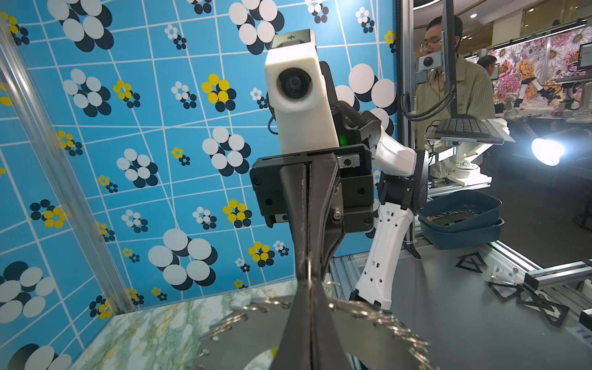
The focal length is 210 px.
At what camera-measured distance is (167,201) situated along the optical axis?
0.650m

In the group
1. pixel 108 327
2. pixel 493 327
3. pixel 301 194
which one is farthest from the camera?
pixel 108 327

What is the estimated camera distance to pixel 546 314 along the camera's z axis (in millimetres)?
476

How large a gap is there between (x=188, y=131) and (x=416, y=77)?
68.3 cm

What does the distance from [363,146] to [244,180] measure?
552mm

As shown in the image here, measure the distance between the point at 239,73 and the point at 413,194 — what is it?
534 mm

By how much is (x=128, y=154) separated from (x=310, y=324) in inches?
29.78

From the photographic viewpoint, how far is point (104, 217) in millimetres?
639

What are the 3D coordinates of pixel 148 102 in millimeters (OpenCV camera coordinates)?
(-446, -180, 571)

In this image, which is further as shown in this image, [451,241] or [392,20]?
[451,241]

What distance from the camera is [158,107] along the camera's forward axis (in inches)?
22.73

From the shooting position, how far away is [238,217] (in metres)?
0.690

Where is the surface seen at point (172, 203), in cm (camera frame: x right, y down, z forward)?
(-43.3, 9.4, 65.3)

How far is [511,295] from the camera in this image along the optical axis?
0.528 m

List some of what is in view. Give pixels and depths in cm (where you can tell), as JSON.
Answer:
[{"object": "dark blue bin", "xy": [461, 221]}, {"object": "disc", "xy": [250, 336], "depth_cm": 9.8}]

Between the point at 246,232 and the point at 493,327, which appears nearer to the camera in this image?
the point at 493,327

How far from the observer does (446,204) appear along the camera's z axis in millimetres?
821

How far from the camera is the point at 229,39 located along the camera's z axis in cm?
55.3
